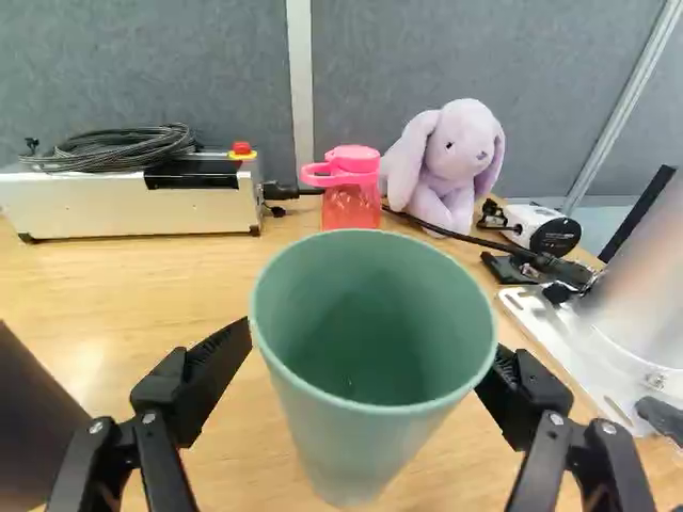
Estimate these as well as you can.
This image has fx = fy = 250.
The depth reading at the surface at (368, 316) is fifteen centimetres.
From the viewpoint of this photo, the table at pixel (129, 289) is thirty centimetres away.
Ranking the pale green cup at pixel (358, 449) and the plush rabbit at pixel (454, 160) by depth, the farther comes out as the plush rabbit.
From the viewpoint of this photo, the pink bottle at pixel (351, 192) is twenty-three centimetres away.
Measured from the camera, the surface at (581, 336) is twenty-eight centimetres away.
